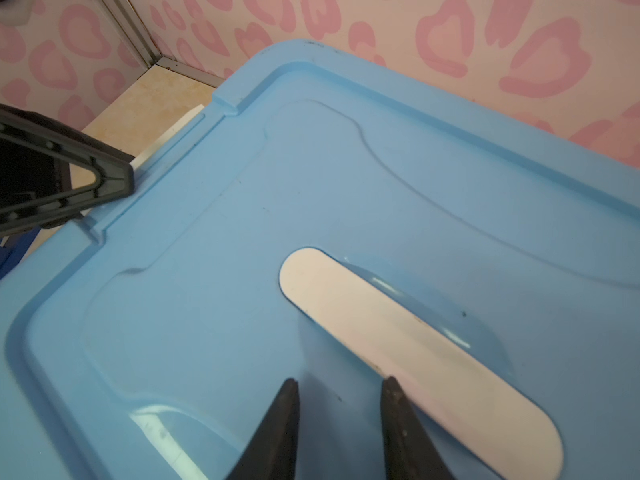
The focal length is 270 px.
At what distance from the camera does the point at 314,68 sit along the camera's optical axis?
164 millimetres

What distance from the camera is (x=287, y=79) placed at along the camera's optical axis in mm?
168

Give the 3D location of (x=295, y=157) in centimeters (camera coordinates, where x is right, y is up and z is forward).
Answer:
(-1.2, 4.1, 14.3)

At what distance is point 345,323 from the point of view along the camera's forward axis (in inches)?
4.09

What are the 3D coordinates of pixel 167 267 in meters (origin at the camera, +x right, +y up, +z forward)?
(-0.070, -0.012, 0.130)

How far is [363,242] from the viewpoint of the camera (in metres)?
0.118

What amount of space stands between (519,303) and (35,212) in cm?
21.5

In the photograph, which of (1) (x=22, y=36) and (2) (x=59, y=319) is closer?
(2) (x=59, y=319)

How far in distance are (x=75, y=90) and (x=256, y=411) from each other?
0.650 meters

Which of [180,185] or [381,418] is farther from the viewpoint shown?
[180,185]

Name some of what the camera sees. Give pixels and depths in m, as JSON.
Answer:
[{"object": "lid", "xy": [331, 167], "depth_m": 0.137}]

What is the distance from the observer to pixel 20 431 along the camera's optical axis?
105 mm

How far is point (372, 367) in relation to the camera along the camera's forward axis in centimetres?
9.6

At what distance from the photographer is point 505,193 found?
11.7cm

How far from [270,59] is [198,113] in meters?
0.055

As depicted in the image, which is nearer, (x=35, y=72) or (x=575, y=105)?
(x=575, y=105)

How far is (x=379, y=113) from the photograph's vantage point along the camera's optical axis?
146mm

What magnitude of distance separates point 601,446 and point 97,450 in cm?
17.1
